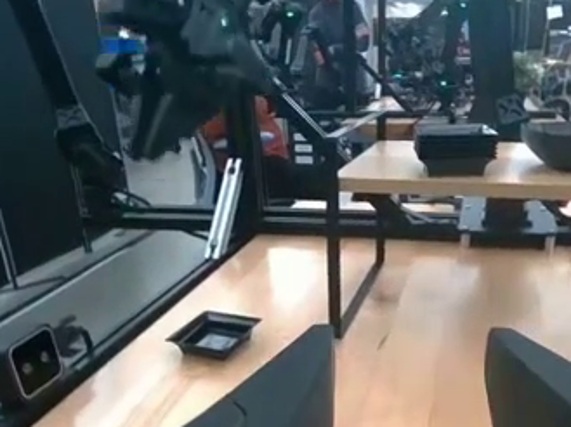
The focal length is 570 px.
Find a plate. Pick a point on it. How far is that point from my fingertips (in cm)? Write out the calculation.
Where the fingertips would meet: at (411, 366), depth ≈ 10.9 cm
Plate: at (216, 332), depth ≈ 51.3 cm
Forward = object depth - fingertip depth = 51.3 - 10.9 = 40.4 cm
Right of the fingertips ≈ -13.8 cm
Down from the fingertips ≈ 3.8 cm
Total distance = √(forward² + right² + down²) = √(40.4² + (-13.8)² + 3.8²) = 42.9 cm
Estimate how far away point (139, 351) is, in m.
0.498
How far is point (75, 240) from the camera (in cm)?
266.5
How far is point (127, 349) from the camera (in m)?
0.502
